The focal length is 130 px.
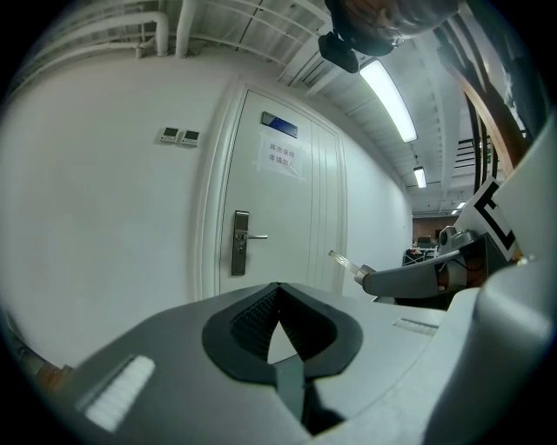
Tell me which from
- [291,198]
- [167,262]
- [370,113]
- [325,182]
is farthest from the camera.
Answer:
[370,113]

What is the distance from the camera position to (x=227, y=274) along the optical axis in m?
0.591

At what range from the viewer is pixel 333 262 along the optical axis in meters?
0.959

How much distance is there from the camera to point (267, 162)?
2.344 feet

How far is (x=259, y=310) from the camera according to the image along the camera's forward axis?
0.239 feet

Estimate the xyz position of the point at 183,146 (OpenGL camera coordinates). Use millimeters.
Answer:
(-450, 346, -492)

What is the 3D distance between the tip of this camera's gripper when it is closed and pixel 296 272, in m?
0.738

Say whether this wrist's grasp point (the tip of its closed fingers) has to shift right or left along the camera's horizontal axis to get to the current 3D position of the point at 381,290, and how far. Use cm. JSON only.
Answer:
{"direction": "right", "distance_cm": 9.7}

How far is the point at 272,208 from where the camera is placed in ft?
2.372

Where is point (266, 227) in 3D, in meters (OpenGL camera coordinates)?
(-0.065, -0.041, -0.702)

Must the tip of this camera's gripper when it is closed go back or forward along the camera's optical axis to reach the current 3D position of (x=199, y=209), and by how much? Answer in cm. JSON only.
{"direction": "forward", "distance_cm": 41.4}

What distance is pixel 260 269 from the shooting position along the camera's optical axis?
67.4cm

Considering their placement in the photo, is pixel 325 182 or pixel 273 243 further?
pixel 325 182

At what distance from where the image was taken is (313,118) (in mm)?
920

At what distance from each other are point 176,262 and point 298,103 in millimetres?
1304

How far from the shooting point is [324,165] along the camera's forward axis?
0.945m

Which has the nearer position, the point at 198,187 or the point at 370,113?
the point at 198,187

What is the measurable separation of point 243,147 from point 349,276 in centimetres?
133.0

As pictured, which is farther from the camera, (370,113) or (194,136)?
(370,113)

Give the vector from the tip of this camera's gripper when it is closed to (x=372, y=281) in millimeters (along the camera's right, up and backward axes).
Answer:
(91, -12, -6)

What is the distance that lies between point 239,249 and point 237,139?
22.92 inches

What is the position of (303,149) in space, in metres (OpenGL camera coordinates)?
(0.170, 0.490, -0.851)

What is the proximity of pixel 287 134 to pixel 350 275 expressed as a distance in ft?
4.234

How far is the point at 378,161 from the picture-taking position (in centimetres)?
161.1

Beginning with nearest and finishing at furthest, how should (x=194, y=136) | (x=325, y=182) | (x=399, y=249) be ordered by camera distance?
1. (x=194, y=136)
2. (x=325, y=182)
3. (x=399, y=249)

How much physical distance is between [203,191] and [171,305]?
21.62 inches

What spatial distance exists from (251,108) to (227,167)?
450mm
